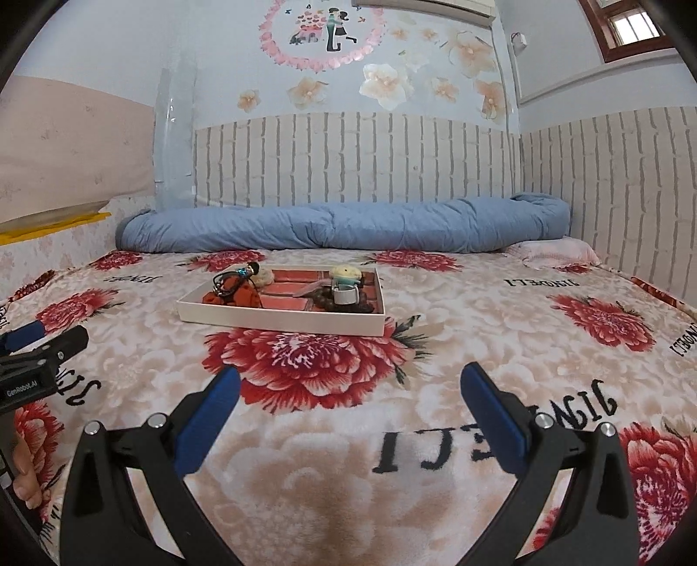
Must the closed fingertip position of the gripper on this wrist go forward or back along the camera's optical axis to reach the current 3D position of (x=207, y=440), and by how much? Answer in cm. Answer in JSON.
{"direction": "back", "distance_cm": 5.6}

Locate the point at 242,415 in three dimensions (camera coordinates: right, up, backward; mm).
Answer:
(-97, -118, -211)

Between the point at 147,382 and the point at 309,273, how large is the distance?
0.408 meters

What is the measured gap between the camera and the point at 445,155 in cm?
120.0

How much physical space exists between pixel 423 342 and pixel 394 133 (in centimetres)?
117.4

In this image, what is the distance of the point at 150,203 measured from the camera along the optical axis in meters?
1.103

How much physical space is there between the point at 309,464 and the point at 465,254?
89.0cm

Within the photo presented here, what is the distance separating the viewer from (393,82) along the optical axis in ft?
3.523

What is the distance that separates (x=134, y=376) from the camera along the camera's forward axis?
0.230m

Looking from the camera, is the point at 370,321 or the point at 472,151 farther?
the point at 472,151

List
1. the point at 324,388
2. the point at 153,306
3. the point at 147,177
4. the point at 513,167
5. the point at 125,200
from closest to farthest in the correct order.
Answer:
the point at 324,388, the point at 153,306, the point at 125,200, the point at 147,177, the point at 513,167

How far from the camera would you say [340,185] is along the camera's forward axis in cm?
125.5

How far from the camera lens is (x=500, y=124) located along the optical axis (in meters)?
1.123

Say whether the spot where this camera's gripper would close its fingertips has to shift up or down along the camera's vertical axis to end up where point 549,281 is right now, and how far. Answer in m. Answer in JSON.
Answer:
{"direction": "up", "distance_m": 0.049}

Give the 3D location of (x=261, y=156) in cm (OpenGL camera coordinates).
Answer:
(-44.6, 65.1, -119.7)

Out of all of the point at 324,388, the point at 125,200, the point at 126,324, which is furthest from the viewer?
the point at 125,200

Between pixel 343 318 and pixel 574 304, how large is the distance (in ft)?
1.675

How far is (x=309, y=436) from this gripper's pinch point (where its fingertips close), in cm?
11.5

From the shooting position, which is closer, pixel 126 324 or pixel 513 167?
pixel 126 324

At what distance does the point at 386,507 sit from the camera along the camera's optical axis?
12.8cm

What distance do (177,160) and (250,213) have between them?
762 mm

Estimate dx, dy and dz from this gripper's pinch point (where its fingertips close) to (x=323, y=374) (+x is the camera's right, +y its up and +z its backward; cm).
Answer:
(-3.0, -6.1, -15.4)

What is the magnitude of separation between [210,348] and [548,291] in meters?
0.698

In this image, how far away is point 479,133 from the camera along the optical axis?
3.775 ft

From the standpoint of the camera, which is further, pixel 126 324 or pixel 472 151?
pixel 472 151

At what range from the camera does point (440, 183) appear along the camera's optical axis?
1.248 m

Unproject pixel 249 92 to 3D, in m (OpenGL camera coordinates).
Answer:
(-0.527, 1.015, -1.075)
